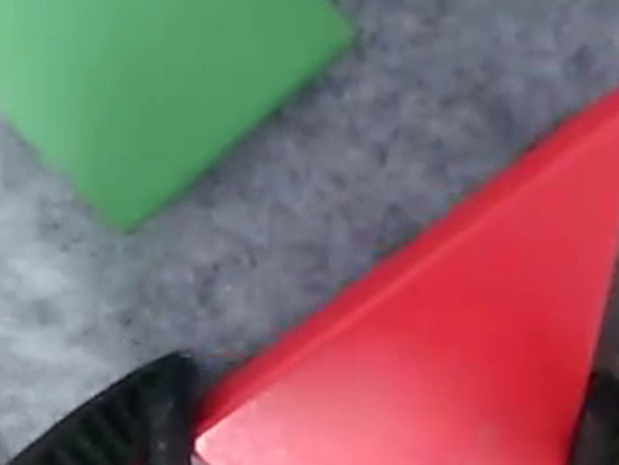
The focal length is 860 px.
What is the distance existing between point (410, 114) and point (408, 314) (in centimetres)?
2.4

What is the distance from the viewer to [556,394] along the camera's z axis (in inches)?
4.06

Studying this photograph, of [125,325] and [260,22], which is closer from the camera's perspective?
[260,22]

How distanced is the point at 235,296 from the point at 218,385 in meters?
0.012

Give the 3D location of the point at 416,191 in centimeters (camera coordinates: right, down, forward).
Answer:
(1.3, -0.5, 10.6)

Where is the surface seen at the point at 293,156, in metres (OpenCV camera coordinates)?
(-0.002, -0.009, 0.106)

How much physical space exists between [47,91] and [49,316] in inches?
1.31

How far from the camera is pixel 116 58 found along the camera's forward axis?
9.3cm

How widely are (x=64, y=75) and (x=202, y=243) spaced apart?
27 mm

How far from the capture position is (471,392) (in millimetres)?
103

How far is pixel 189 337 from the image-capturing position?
0.114 m

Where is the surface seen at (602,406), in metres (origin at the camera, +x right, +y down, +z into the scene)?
(0.035, 0.021, 0.105)

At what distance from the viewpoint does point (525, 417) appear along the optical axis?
0.104 meters

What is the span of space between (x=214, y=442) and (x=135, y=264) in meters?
0.025

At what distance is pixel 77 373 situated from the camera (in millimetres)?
117

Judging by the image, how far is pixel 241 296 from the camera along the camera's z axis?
11.2cm

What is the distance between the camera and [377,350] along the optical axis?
0.102m

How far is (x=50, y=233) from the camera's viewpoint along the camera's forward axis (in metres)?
0.110
